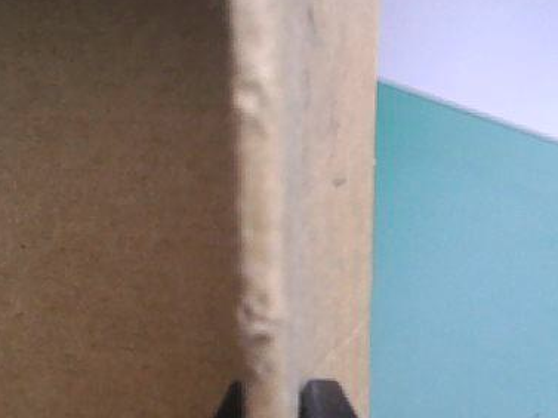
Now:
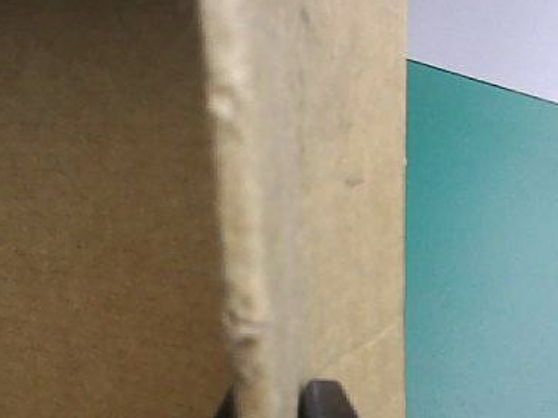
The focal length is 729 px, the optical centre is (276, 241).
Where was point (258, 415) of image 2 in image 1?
moved
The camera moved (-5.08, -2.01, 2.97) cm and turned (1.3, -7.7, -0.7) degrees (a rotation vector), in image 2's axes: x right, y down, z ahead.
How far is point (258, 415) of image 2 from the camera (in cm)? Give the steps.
Same point in image 1: it moved, so can't triangulate
Estimated depth: about 8.9 cm
